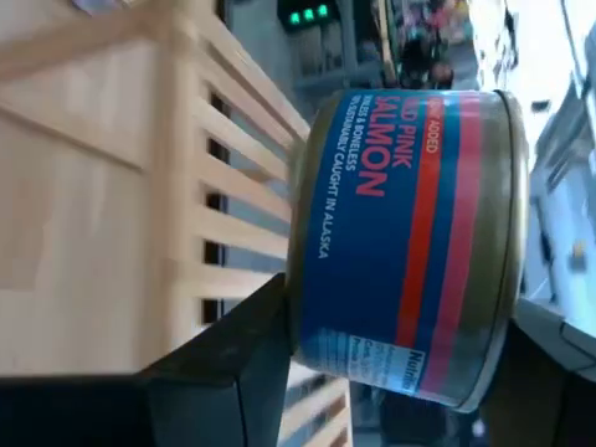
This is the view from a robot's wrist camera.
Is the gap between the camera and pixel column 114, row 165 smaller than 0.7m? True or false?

true

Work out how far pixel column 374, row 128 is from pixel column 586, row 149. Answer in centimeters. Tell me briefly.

Pixel column 374, row 128 and pixel column 586, row 149 are 455.5cm apart.

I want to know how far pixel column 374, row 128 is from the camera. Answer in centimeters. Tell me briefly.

From the lens, pixel column 374, row 128 is about 8.6cm away.

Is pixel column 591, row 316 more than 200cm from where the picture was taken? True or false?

true

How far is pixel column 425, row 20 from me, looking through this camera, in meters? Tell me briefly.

Pixel column 425, row 20 sits 3.533m from the camera.

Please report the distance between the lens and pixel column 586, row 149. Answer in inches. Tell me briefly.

In camera coordinates, pixel column 586, row 149 has a depth of 143.7in.

